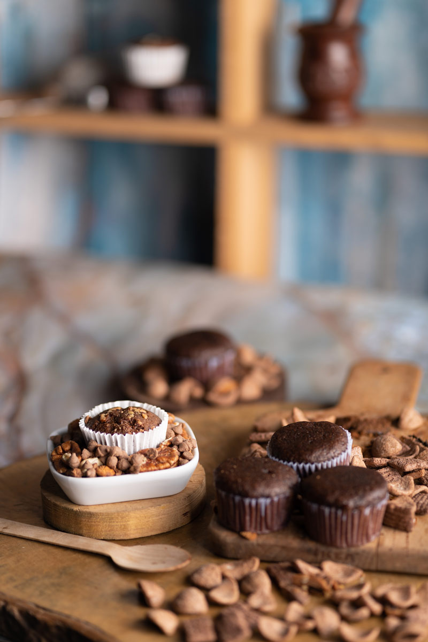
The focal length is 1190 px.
(1) Estimate how far from the lens the chocolate cupcake in white liner at (125,425) is. No need to be exact. Say it as you would aloud.
Solution: Nine hundred thirty-four millimetres
(2) For this image, determine the depth of the white paper cupcake liner at (130,437). No need to be exact. Say it as you would aloud.
Solution: Nine hundred twenty-five millimetres
(3) How far do you reckon the white ceramic bowl at (123,481) is from the round wooden coaster at (124,511)? No need to be exact. Say it as you would aloud.
Solution: Twenty-three millimetres
(4) Please verify whether the lens is less than 1400 millimetres from the round wooden coaster at (124,511). True or false?
Solution: True
(5) Along the viewing direction, how far away is point (399,375)? No need to be exact. Say it as you would aloud.
Solution: One thousand one hundred seventy millimetres
